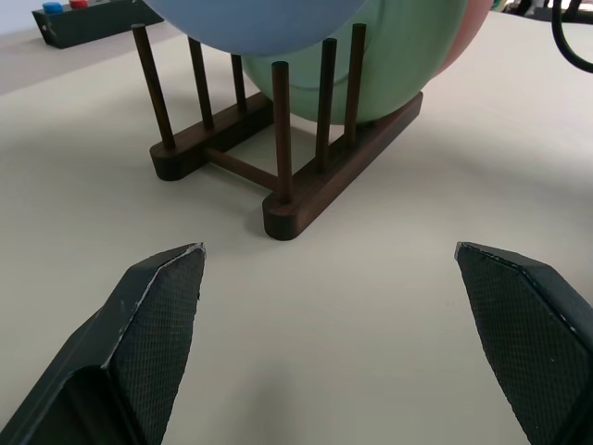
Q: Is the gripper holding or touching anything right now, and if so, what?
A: Nothing, it's open and empty
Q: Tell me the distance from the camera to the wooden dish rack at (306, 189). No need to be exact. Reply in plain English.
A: About 23 centimetres from the camera.
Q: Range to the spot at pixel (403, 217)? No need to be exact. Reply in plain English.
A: About 23 centimetres from the camera.
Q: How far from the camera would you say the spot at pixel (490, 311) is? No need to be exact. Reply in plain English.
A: Maybe 9 centimetres.
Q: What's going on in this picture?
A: A robot gripper's two open black fingers face a dark wooden peg rack holding blue, green and pink dishes on a pale tabletop.
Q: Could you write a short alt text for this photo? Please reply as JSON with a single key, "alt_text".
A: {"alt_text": "A dark wooden rack with upright pegs holding pastel dishes on a pale tabletop, seen between two black gripper fingers."}
